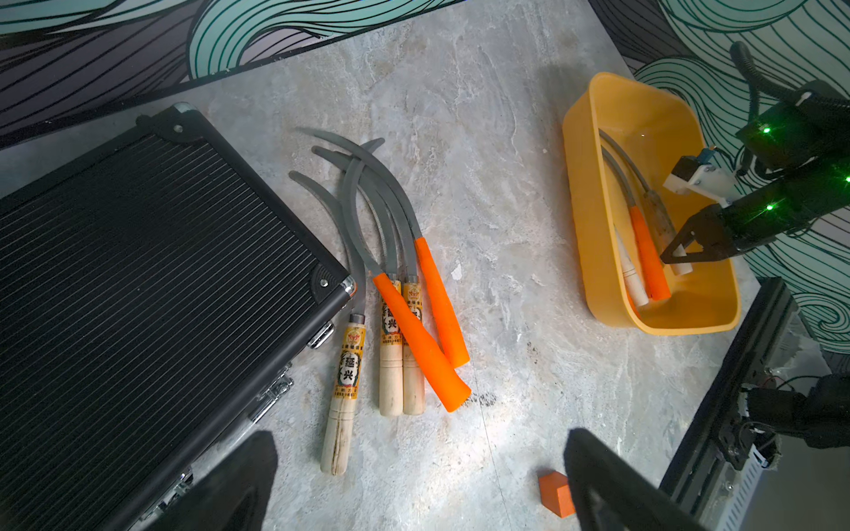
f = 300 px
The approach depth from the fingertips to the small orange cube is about 0.13 m.
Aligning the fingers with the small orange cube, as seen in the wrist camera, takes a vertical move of 0.27 m down.
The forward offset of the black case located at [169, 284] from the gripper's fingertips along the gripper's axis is 0.13 m.
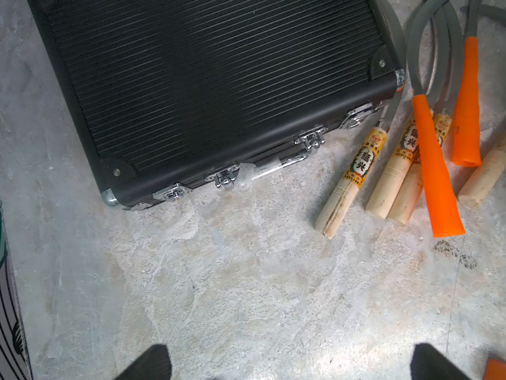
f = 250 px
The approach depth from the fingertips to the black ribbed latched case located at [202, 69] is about 0.19 m.
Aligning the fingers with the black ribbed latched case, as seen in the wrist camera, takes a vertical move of 0.09 m up.
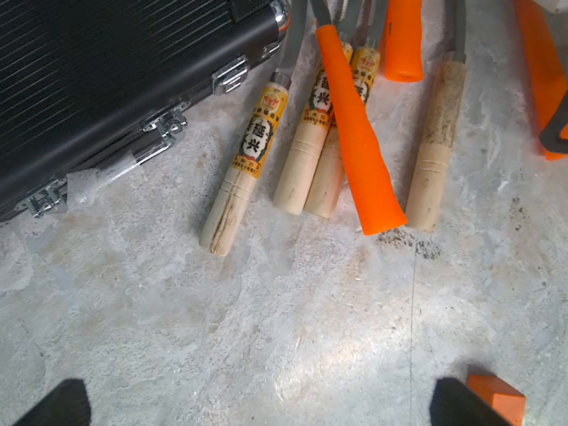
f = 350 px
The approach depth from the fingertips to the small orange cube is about 0.12 m.
